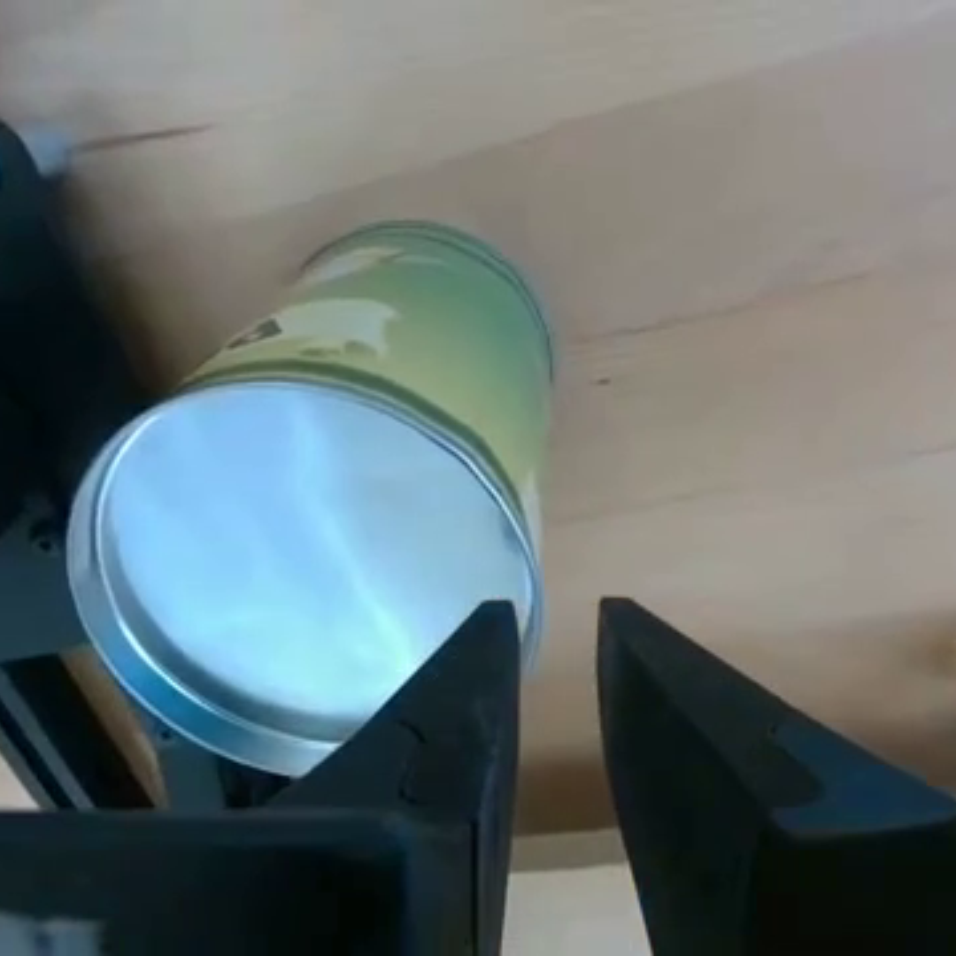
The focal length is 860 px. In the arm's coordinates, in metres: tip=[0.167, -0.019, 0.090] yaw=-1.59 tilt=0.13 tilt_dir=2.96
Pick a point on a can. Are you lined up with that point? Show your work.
Can: at (309, 508)
Going straight down, the gripper lands at: (540, 577)
Error right in the picture ≈ -0.032 m
Error up in the picture ≈ 0.009 m
Picture right, in the arm's axes = (cos(yaw), sin(yaw)) = (cos(-1.59), sin(-1.59)) = (-0.019, -1.000)
Picture up, in the arm's axes = (-sin(yaw), cos(yaw)) = (1.000, -0.019)
Move = error right × picture right + error up × picture up = -0.032 × (-0.019, -1.000) + 0.009 × (1.000, -0.019) = (0.010, 0.032) m
Target = tip + move = (0.167, -0.019) + (0.010, 0.032) = (0.177, 0.013) m
Distance to move = √(0.010² + 0.032²) = 0.034 m
Lined up (within 0.02 m)? 0.034 ≥ 0.02, so no
